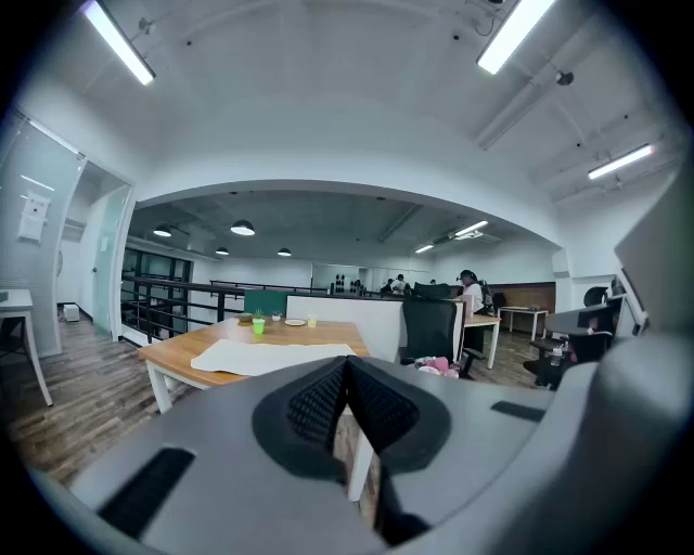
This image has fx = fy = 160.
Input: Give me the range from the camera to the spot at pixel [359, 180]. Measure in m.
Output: 1.560 m
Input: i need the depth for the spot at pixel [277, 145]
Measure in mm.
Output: 1500 mm
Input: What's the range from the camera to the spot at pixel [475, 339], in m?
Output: 2.141 m
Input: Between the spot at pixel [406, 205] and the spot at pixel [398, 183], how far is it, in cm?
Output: 293.0 cm
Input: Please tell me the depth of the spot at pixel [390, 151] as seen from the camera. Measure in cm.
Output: 160.0 cm
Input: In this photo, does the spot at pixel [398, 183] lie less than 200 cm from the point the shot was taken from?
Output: yes
